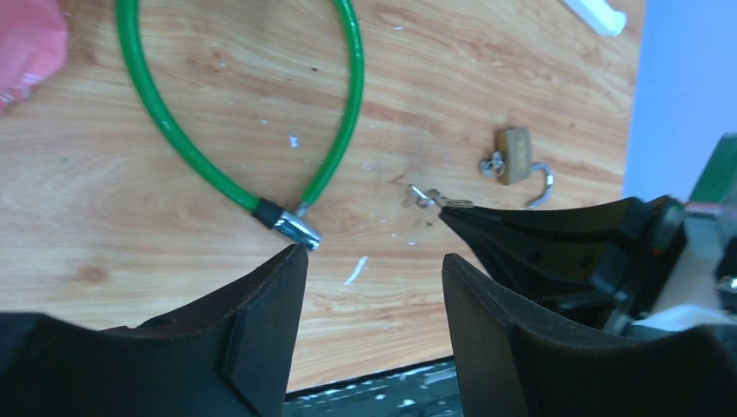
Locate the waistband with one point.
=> waistband not found
Could you estimate how far pixel <338, 198> is from the camera? Round it. Write numbers in words.
=> thirty-five centimetres
Where in the image can you see the brass padlock?
=> <514, 155>
